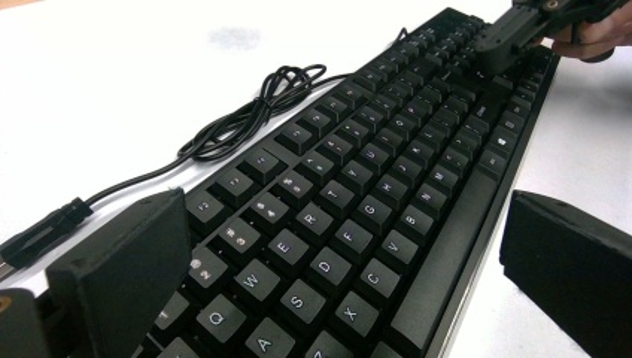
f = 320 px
I'm wondering how far the plug seen at <45, 227> is from the keyboard seen at <351, 217>. [metres] Digits only.
Answer:
0.137
I'm wondering how far the spot at pixel <78, 91> is from the spot at pixel <474, 115>. [metres] Digits only.
Answer:
0.272
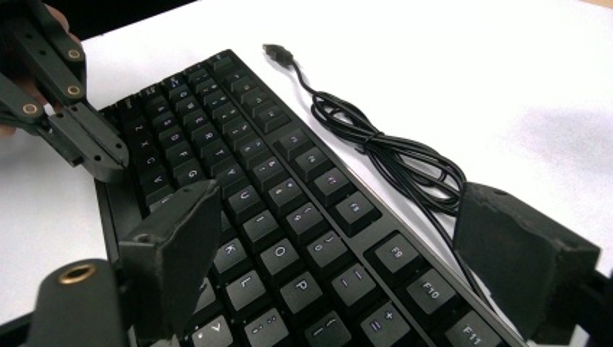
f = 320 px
I'm wondering how far the keys seen at <281, 256> is from the spot at pixel <198, 83>. [metres] Digits only.
Answer:
0.161
I'm wondering how far the spot at pixel <297, 107> is from the spot at pixel <451, 81>. [metres] Digits only.
Answer:
0.114
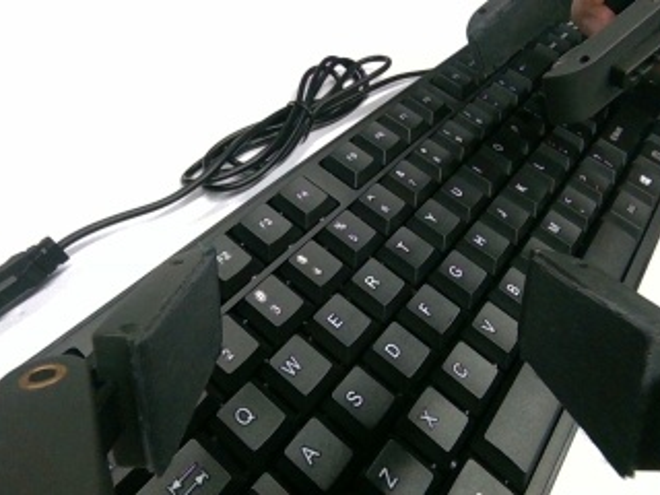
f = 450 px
I'm wondering how far the spot at pixel <341, 108> is from the letter keys seen at <374, 279>. [metres] Digits only.
Answer:
0.111
I'm wondering how far the spot at pixel <531, 448> is from the spot at pixel <17, 273>. [metres] Digits only.
Answer:
0.164
